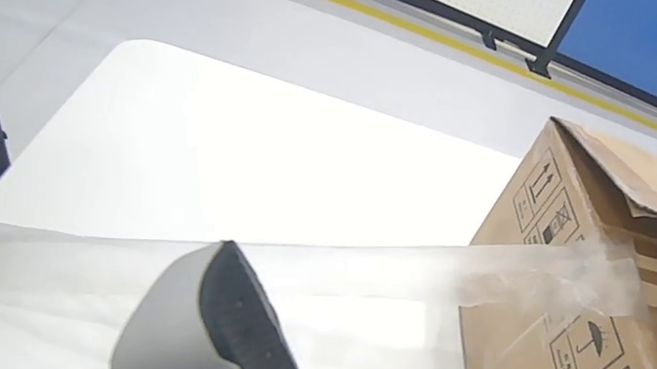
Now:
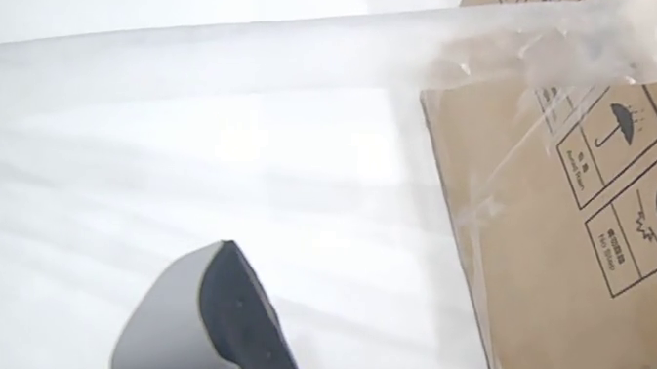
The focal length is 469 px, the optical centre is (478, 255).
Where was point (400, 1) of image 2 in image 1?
[451, 192]
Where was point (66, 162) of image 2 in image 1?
hidden
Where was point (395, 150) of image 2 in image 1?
[429, 320]
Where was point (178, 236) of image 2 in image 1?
out of view
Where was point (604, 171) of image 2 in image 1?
out of view
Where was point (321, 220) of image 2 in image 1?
out of view
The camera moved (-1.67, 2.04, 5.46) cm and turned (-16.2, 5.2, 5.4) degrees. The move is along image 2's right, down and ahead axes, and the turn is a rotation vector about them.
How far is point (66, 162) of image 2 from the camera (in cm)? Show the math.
Same point in image 1: hidden, so can't triangulate
Depth by eye ≈ 20.8 cm
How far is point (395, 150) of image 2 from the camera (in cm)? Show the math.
Same point in image 1: (429, 320)
Lens distortion: small
With the camera's turn undone = (429, 320) rotated by (16.2, -5.2, -5.4) degrees = (385, 193)
Parallax in y = 193 - 150 = 43 px
Pixels from centre = 193 - 255 = -62 px
Depth = (focal length × move down - pixels from centre × move ahead) / parallax = (469 × 2.04 - (-62) × 5.46) / 43 = (956.76 - (-338.52)) / 43 = 1295.28 / 43 = 30.1 cm
